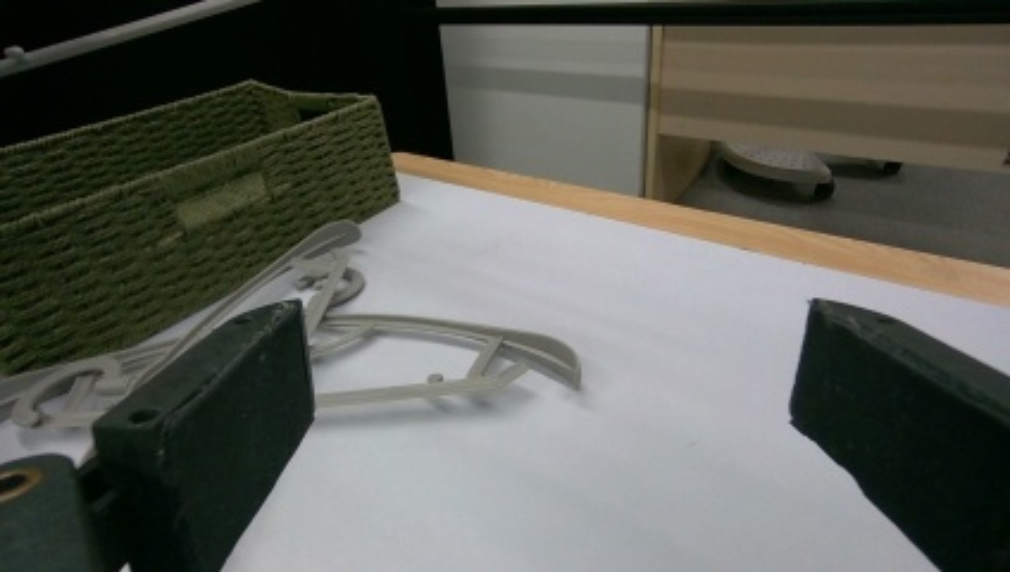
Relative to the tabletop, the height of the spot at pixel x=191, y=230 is 3 inches.
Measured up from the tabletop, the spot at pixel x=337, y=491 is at 0 inches.
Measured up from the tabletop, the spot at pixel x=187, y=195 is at 4 inches.
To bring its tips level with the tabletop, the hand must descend 7 inches.
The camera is 10 inches above the tabletop.
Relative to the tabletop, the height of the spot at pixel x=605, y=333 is 0 inches.
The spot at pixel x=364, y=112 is 4 inches above the tabletop.
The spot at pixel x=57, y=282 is 3 inches above the tabletop.
